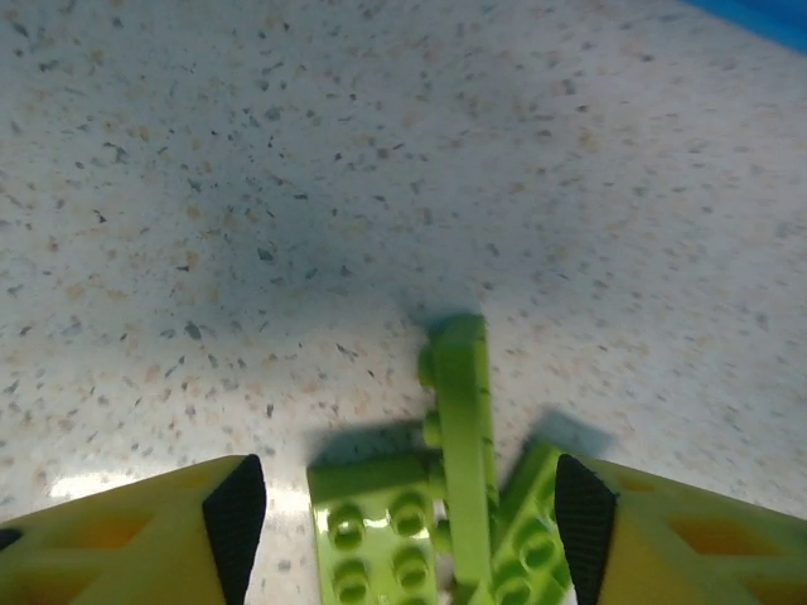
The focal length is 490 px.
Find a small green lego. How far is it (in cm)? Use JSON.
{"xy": [371, 507], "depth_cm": 12.6}
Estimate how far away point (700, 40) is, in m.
0.150
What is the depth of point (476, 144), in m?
0.136
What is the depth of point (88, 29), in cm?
10.8
